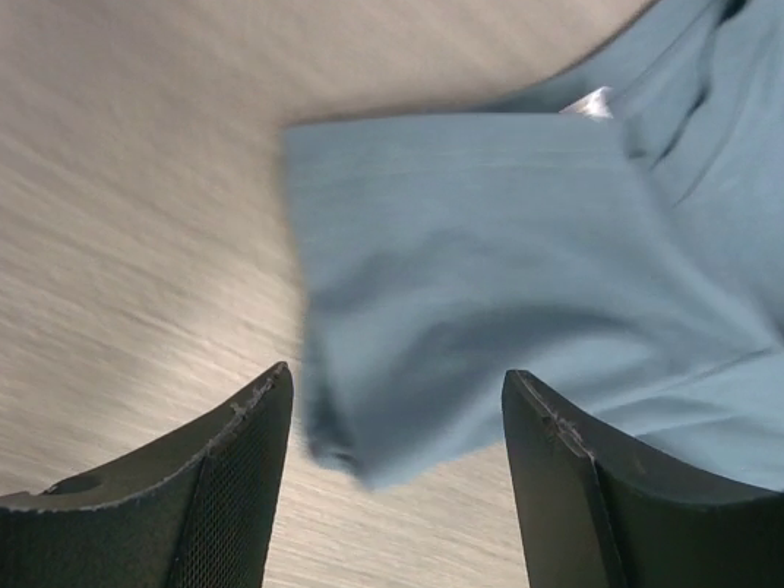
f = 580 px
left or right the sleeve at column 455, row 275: Right.
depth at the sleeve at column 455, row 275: 272 millimetres.
